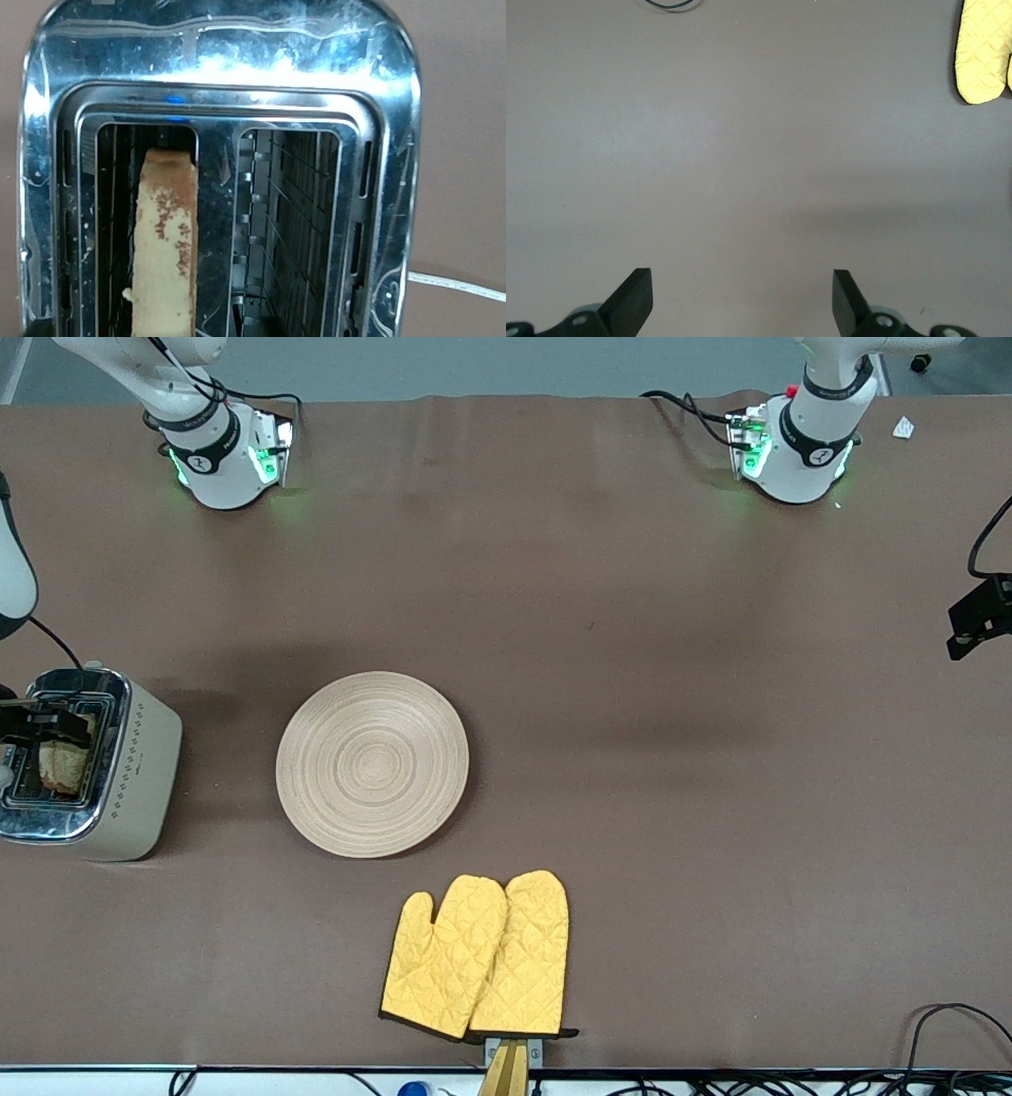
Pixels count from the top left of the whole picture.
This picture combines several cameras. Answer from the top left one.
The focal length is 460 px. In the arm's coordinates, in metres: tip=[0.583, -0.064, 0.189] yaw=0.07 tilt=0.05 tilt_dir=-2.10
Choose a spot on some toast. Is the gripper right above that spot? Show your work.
Toast: at (163, 273)
Spot straight below the gripper: (156, 334)
Offset right in the image ≈ 0.005 m
Offset up in the image ≈ 0.035 m
Image right, in the arm's axes = (cos(yaw), sin(yaw)) = (cos(0.07), sin(0.07)) = (0.998, 0.070)
Image up, in the arm's axes = (-sin(yaw), cos(yaw)) = (-0.070, 0.998)
Move = offset right · image right + offset up · image up = 0.005 · (0.998, 0.070) + 0.035 · (-0.070, 0.998) = (0.003, 0.035) m
New position = tip + move = (0.583, -0.064) + (0.003, 0.035) = (0.586, -0.029) m
Distance to move = √(0.003² + 0.035²) = 0.035 m
Lined up (within 0.02 m)? 0.035 ≥ 0.02, so no
